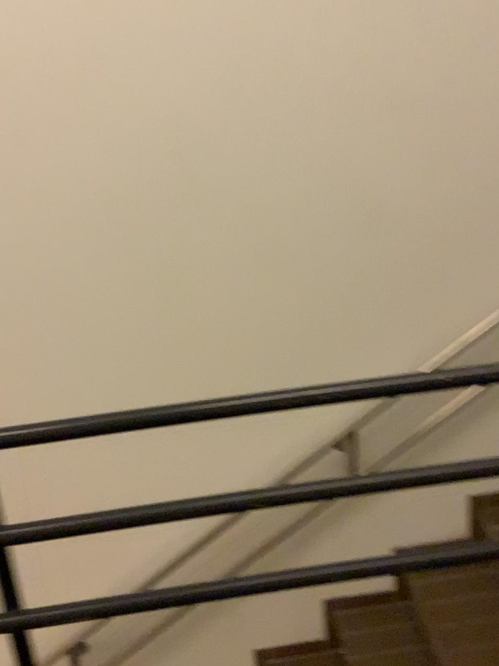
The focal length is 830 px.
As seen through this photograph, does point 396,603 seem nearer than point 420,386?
No

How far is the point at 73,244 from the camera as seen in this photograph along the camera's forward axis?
8.06 ft

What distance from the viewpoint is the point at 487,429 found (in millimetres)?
2627

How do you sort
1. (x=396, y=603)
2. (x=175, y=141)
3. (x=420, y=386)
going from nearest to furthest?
1. (x=420, y=386)
2. (x=175, y=141)
3. (x=396, y=603)

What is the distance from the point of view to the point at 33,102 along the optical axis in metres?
2.26

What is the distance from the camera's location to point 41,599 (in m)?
3.04

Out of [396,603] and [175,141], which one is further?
[396,603]

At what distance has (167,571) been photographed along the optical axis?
9.75ft

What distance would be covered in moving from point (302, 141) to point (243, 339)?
655 mm

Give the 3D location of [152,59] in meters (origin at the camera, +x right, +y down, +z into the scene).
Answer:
(-0.27, -0.75, 2.25)

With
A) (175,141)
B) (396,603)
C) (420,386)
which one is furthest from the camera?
(396,603)

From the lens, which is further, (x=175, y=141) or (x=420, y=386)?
(x=175, y=141)

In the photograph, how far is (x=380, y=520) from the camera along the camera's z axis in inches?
125

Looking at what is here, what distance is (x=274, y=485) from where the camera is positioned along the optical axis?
215cm

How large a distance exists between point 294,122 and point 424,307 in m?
0.76

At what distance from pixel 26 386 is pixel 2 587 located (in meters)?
1.22

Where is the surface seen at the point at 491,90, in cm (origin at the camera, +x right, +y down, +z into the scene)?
(71, -71, 241)

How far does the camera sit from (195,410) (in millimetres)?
1287

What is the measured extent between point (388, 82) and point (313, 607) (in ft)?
6.27

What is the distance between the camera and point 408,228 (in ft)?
8.44

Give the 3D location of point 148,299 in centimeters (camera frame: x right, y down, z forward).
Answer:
(-31, -10, 256)

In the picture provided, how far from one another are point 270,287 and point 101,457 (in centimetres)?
82

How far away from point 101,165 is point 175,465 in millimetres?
1033
